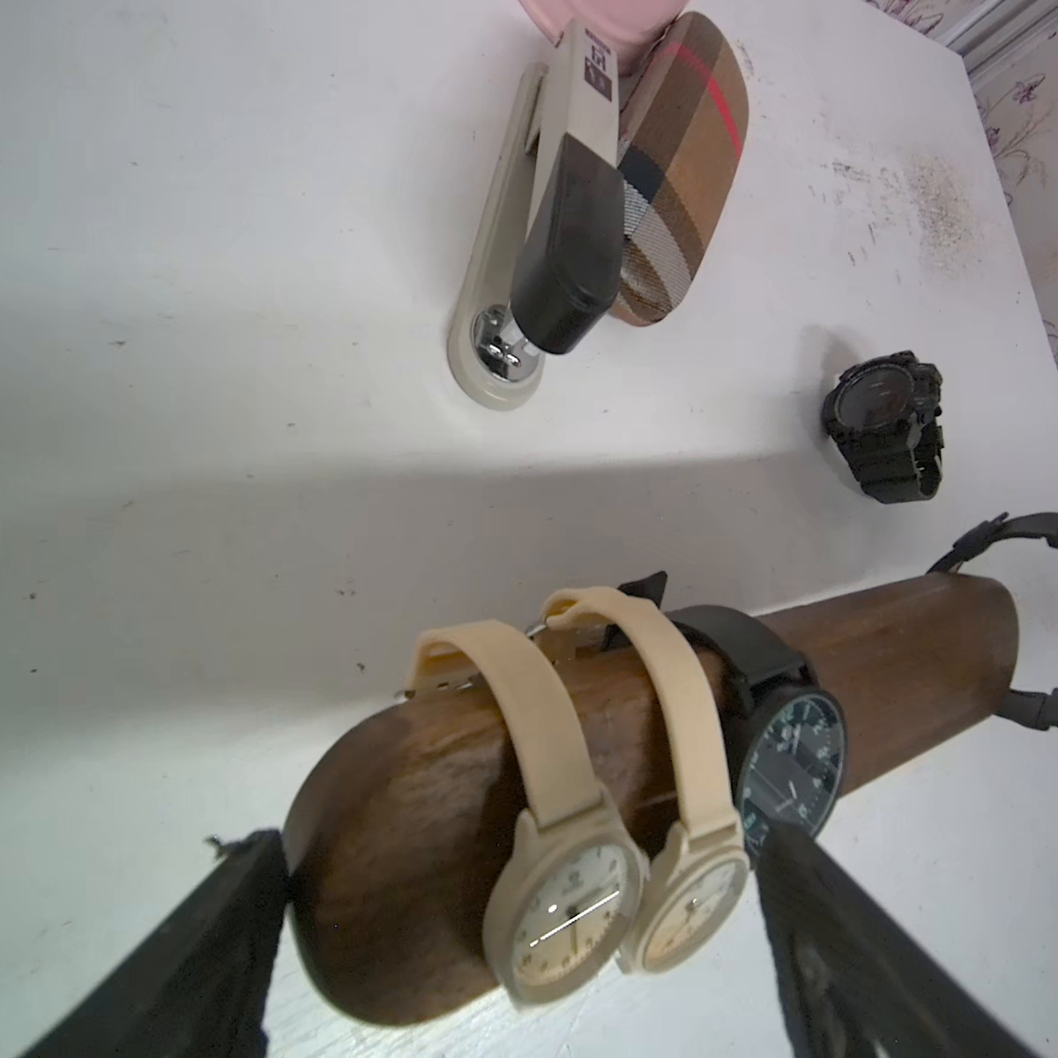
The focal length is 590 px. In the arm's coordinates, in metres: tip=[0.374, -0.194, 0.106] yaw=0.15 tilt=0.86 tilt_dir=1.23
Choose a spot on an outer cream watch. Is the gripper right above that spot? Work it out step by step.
Outer cream watch: at (562, 905)
Spot straight below the gripper: (525, 855)
Offset right in the image ≈ 0.008 m
Offset up in the image ≈ -0.009 m
Image right, in the arm's axes = (cos(yaw), sin(yaw)) = (cos(0.15), sin(0.15)) = (0.989, 0.149)
Image up, in the arm's axes = (-sin(yaw), cos(yaw)) = (-0.149, 0.989)
Move = offset right · image right + offset up · image up = 0.008 · (0.989, 0.149) + (-0.009) · (-0.149, 0.989) = (0.009, -0.008) m
Goal = tip + move = (0.374, -0.194) + (0.009, -0.008) = (0.383, -0.202) m
Distance to move = √(0.009² + (-0.008)²) = 0.012 m
Lined up (within 0.02 m)? 0.012 < 0.02, so yes
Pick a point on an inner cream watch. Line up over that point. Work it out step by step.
Inner cream watch: at (685, 910)
Spot straight below the gripper: (525, 855)
Offset right in the image ≈ 0.040 m
Offset up in the image ≈ -0.016 m
Image right, in the arm's axes = (cos(yaw), sin(yaw)) = (cos(0.15), sin(0.15)) = (0.989, 0.149)
Image up, in the arm's axes = (-sin(yaw), cos(yaw)) = (-0.149, 0.989)
Move = offset right · image right + offset up · image up = 0.040 · (0.989, 0.149) + (-0.016) · (-0.149, 0.989) = (0.042, -0.010) m
Goal = tip + move = (0.374, -0.194) + (0.042, -0.010) = (0.416, -0.204) m
Distance to move = √(0.042² + (-0.010)²) = 0.043 m
Lined up already (within 0.02 m)? 0.043 ≥ 0.02, so no
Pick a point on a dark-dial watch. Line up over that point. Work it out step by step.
Dark-dial watch: at (791, 760)
Spot straight below the gripper: (525, 855)
Offset right in the image ≈ 0.070 m
Offset up in the image ≈ 0.010 m
Image right, in the arm's axes = (cos(yaw), sin(yaw)) = (cos(0.15), sin(0.15)) = (0.989, 0.149)
Image up, in the arm's axes = (-sin(yaw), cos(yaw)) = (-0.149, 0.989)
Move = offset right · image right + offset up · image up = 0.070 · (0.989, 0.149) + 0.010 · (-0.149, 0.989) = (0.068, 0.020) m
Goal = tip + move = (0.374, -0.194) + (0.068, 0.020) = (0.442, -0.174) m
Distance to move = √(0.068² + 0.020²) = 0.071 m
Lined up already (within 0.02 m)? 0.071 ≥ 0.02, so no
